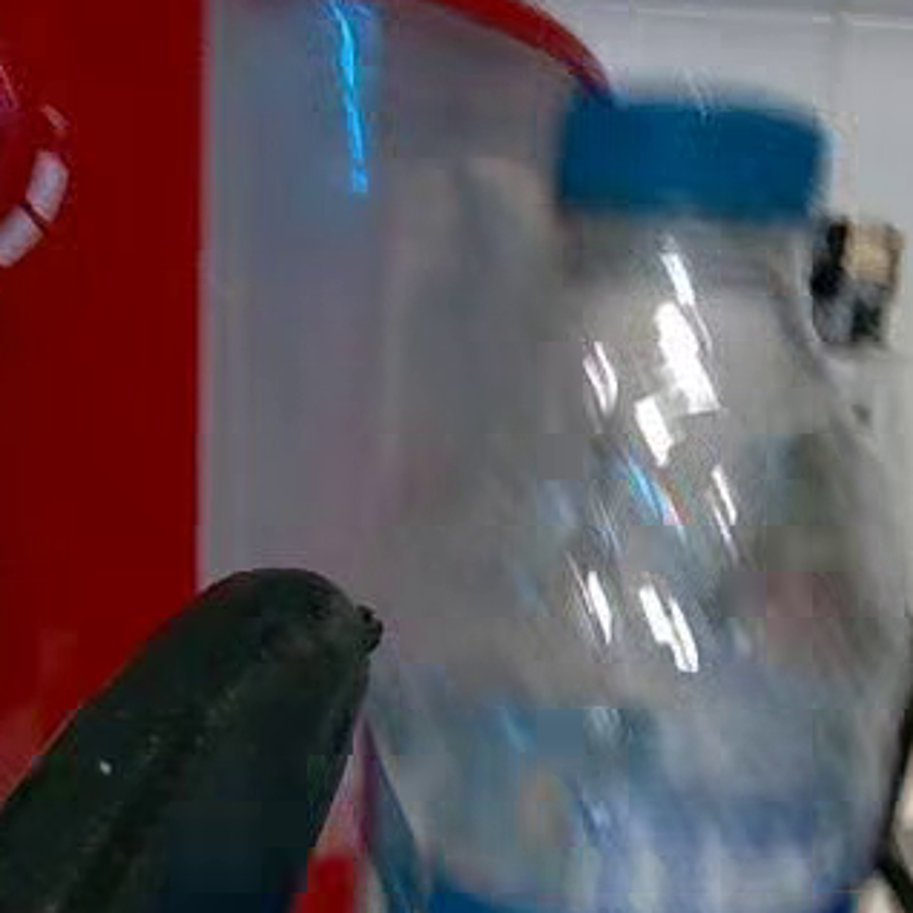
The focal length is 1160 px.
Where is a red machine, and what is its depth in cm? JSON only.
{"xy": [159, 182], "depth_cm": 25.6}
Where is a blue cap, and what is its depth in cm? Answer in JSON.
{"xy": [701, 156], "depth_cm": 11.0}
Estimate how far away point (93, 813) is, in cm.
6.3
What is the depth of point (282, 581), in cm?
9.3
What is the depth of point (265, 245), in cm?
26.2
